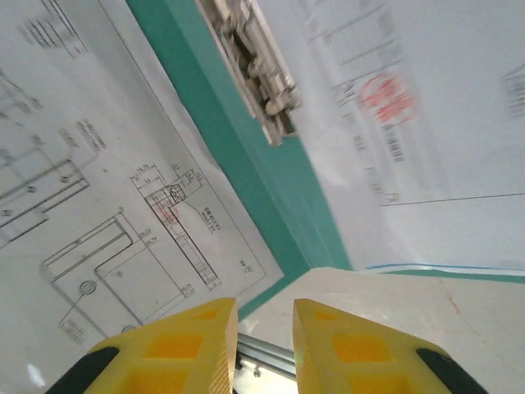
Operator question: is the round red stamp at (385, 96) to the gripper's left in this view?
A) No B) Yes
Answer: A
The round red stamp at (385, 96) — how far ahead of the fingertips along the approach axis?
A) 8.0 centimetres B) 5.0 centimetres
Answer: A
